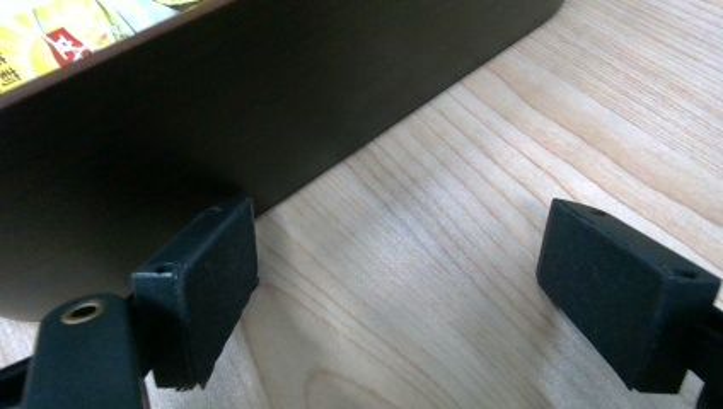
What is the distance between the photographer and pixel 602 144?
0.122m

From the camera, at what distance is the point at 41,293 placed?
0.076 meters

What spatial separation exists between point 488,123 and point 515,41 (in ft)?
0.141

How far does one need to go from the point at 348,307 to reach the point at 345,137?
0.049 meters

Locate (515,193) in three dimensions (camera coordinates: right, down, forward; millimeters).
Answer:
(47, -3, 113)

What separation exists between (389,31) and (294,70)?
0.028 metres

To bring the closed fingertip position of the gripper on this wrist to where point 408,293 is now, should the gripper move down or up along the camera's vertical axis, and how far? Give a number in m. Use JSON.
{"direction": "down", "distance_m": 0.017}

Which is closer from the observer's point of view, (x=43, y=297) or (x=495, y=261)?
(x=43, y=297)

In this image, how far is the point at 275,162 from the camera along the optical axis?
0.097m

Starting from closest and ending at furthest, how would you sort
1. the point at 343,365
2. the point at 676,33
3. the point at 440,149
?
the point at 343,365 → the point at 440,149 → the point at 676,33

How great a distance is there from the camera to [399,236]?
0.351 feet

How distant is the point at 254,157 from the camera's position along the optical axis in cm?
9.0

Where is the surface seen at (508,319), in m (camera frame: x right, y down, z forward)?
(0.038, 0.030, 0.096)

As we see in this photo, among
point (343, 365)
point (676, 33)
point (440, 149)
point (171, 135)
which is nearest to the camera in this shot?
point (171, 135)

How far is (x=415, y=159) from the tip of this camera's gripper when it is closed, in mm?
24

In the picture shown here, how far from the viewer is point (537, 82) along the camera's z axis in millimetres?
135

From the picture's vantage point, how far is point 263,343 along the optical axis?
0.308 feet

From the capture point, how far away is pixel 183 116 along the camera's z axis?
69 millimetres

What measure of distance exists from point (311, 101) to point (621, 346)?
8.0cm

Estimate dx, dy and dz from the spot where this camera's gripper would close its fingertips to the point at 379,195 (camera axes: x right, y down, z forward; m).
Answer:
(-0.003, -0.009, 0.001)

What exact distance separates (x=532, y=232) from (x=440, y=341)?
1.66 inches

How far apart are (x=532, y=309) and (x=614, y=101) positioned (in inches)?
3.35

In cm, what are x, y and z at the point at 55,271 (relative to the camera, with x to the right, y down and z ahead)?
(-6.2, 1.4, 7.4)

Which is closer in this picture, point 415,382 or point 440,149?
point 415,382

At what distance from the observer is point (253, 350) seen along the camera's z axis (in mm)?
93

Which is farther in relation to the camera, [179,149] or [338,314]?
[338,314]

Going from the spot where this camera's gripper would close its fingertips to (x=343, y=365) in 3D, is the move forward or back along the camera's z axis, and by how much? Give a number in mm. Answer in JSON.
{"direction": "back", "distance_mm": 21}
